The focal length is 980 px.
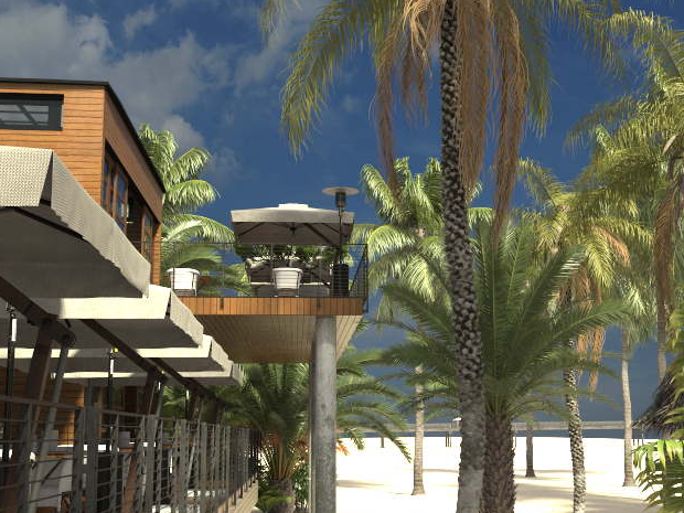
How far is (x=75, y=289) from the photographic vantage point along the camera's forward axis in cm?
591

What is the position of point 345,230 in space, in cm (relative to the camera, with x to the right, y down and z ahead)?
(9, -56, 2099)

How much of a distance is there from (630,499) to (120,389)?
88.2ft

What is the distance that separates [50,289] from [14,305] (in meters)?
1.25

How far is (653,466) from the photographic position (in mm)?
7166

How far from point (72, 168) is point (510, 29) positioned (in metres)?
8.07

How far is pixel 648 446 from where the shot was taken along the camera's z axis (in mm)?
7382

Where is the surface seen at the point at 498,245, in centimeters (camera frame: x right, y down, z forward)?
(249, -18, 1545)

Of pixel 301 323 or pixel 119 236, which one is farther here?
pixel 301 323

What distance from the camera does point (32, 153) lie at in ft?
11.8

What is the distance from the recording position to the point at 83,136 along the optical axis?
17778 mm

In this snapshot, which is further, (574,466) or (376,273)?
(376,273)

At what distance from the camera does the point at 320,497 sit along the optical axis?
1749 centimetres

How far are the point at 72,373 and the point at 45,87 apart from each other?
6.56 m

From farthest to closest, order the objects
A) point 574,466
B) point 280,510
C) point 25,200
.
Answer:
point 280,510 → point 574,466 → point 25,200

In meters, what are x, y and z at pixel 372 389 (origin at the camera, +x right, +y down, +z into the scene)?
(0.99, 4.30, 31.47)

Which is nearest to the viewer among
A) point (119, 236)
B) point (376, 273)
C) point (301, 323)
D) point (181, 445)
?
point (119, 236)

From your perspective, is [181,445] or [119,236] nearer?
[119,236]

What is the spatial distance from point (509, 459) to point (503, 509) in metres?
0.79

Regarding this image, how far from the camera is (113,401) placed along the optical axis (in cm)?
1934

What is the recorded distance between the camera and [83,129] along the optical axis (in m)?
17.8

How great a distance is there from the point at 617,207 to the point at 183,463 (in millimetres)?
12879

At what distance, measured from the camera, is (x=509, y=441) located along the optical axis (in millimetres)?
15732
